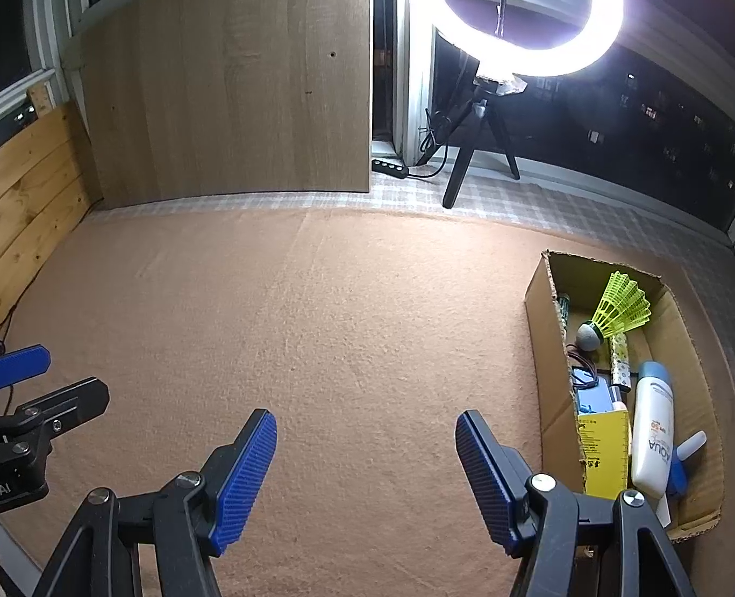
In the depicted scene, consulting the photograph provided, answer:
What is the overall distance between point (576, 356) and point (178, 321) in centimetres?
39.0

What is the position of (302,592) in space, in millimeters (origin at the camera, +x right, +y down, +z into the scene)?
(-42, 187, 145)

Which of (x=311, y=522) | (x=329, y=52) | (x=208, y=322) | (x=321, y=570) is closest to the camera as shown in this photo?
(x=321, y=570)

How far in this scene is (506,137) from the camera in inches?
21.02

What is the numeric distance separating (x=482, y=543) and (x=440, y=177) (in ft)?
1.601

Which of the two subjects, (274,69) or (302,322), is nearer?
(302,322)

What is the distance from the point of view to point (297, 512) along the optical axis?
0.186 m

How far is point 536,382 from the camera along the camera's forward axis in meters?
0.252

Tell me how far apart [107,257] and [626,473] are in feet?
2.124

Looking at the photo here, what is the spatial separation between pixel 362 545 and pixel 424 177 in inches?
18.98

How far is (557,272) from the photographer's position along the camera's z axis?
0.279 metres

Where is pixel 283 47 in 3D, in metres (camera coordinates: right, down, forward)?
(-0.106, -0.331, 0.328)

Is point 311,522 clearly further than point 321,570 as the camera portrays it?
Yes

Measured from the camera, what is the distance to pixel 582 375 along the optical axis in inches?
9.32

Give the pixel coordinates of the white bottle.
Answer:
(652, 429)

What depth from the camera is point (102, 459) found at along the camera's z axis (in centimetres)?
19.5

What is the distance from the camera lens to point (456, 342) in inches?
11.10

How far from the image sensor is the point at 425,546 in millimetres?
169
